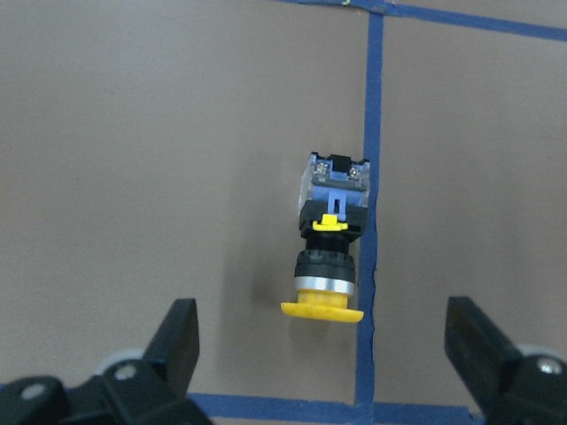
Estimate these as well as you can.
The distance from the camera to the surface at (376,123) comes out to 24.6 cm.
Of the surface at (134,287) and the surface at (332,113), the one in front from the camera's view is the surface at (134,287).
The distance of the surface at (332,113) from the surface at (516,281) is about 14.1 cm.
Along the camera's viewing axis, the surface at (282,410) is 20.1 cm out.
